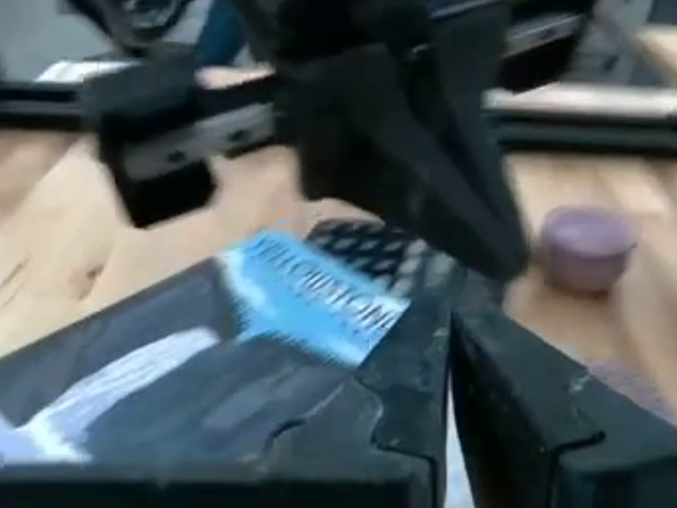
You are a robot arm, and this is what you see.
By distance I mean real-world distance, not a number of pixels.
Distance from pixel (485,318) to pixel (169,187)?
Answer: 13.4 cm
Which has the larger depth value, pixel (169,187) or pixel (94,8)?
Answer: pixel (94,8)
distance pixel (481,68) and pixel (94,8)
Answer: 45.3 cm
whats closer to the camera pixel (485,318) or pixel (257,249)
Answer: pixel (485,318)
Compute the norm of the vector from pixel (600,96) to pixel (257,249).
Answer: 47.1 cm
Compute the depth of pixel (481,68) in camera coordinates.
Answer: 19.0 cm
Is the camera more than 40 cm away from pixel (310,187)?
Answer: nope
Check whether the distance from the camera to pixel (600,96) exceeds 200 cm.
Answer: nope
